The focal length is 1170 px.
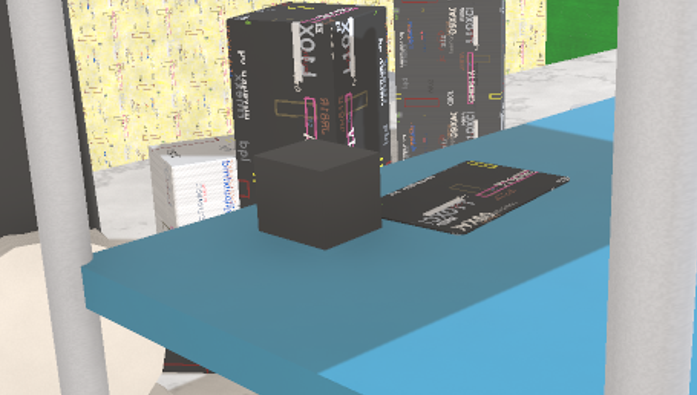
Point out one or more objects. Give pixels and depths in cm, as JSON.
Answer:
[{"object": "block", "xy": [317, 192], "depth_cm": 42.3}, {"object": "card", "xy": [466, 196], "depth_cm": 48.0}]

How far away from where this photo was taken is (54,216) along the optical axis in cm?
41.5

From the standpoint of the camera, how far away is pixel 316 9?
2.266 feet

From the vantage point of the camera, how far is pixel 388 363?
0.336 metres

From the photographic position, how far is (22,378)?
49.9 centimetres

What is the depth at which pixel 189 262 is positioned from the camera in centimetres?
42.2

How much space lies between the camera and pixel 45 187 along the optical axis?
41.2 centimetres
